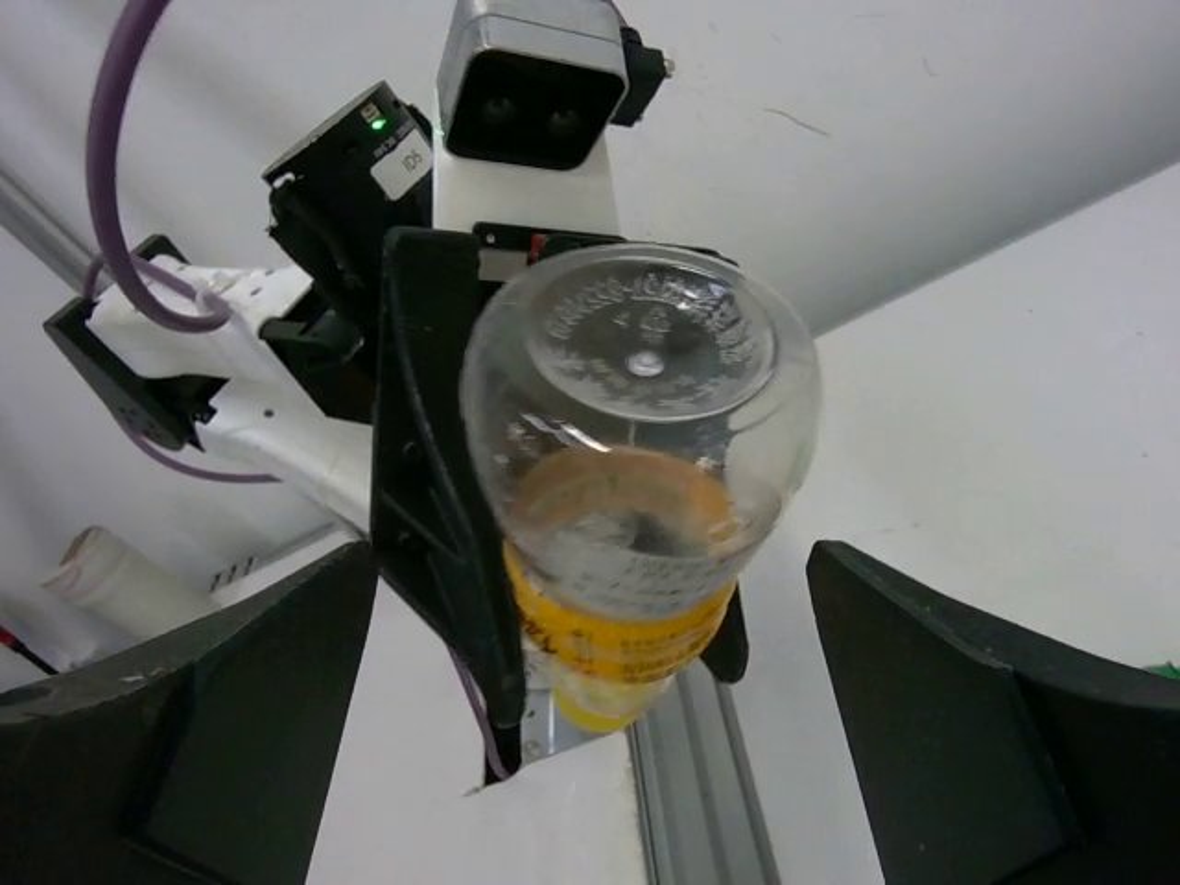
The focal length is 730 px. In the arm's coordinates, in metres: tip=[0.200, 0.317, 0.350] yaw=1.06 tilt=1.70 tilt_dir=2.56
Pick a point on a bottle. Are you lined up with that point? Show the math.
Bottle: pixel (637, 461)
Where the gripper would land if it went straight down: below the image
Gap right in the image ≈ 0.023 m
Gap up in the image ≈ -0.009 m, after correcting for the viewing angle (in raw pixels, the point is above the landing spot)
Image right, in the arm's axes = (cos(yaw), sin(yaw)) = (cos(1.06), sin(1.06)) = (0.489, 0.872)
Image up, in the arm's axes = (-sin(yaw), cos(yaw)) = (-0.872, 0.489)
Move = gap right · image right + gap up · image up = 0.023 · (0.489, 0.872) + (-0.009) · (-0.872, 0.489) = (0.019, 0.016) m
Target = tip + move = (0.200, 0.317) + (0.019, 0.016) = (0.219, 0.333) m
Distance to move = √(0.019² + 0.016²) = 0.025 m
Lined up (within 0.02 m)? 0.025 ≥ 0.02, so no
